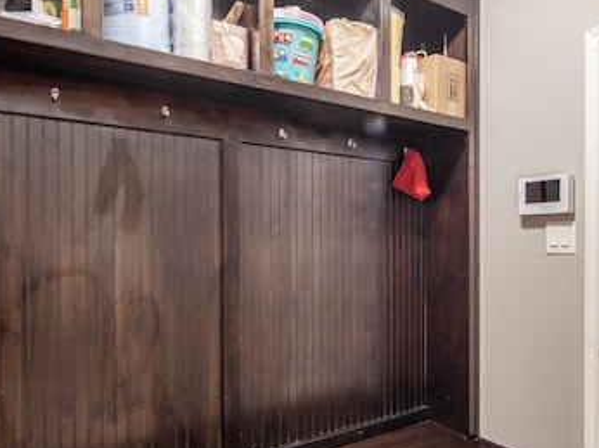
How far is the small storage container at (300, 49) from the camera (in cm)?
168.4
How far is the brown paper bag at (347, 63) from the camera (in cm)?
180.1
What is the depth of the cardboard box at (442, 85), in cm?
209.2
